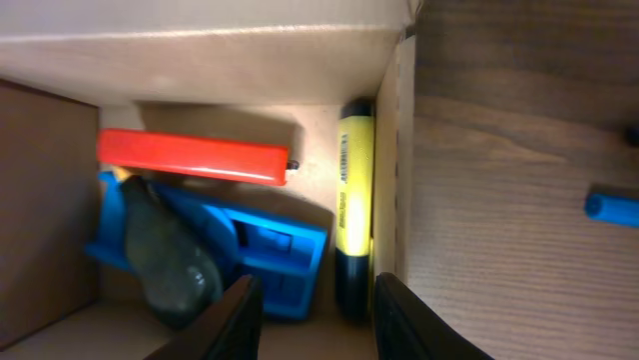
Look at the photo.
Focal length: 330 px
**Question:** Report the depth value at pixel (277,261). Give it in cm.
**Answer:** Around 18.4 cm.

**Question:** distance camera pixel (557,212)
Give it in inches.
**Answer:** About 7.4 in from the camera.

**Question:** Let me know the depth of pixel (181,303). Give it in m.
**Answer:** Close to 0.163 m.

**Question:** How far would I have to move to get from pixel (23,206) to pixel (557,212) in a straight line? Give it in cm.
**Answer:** Approximately 29.5 cm.

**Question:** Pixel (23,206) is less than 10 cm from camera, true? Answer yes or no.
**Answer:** no

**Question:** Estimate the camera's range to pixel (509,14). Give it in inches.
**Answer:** Depth: 7.5 in.

